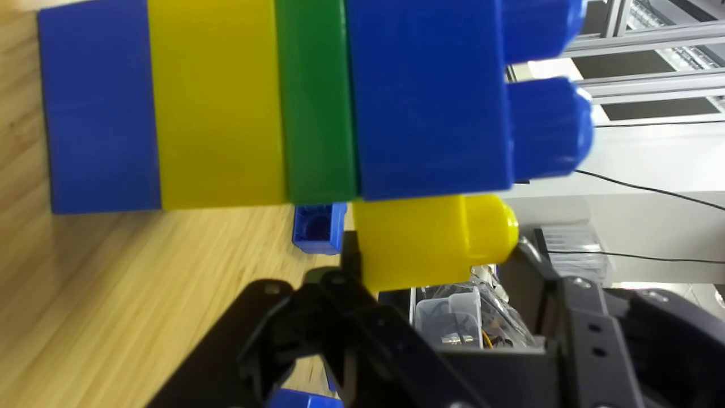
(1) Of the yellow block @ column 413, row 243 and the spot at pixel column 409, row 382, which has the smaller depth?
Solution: The spot at pixel column 409, row 382 is in front.
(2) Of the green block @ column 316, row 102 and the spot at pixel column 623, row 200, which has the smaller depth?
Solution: The green block @ column 316, row 102 is in front.
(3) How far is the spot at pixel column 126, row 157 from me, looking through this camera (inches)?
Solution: 5.0 in.
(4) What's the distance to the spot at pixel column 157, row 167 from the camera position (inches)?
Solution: Looks like 5.0 in.
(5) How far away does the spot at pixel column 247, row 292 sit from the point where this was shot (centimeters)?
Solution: Close to 11.3 cm.
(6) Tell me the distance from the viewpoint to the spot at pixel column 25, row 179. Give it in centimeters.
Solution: Depth: 12.3 cm.
